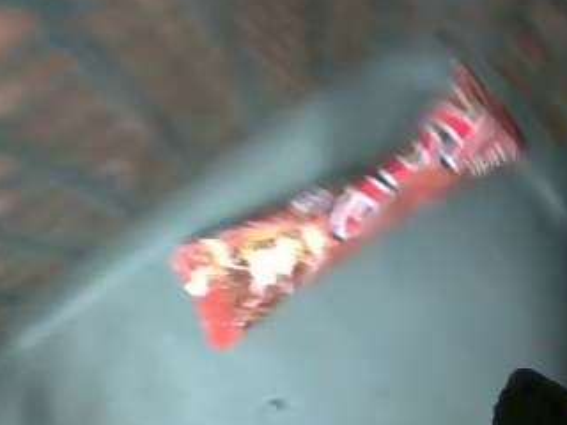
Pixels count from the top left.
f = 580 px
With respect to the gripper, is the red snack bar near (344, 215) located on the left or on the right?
Right
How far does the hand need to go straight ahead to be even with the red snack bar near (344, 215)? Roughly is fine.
About 7 in
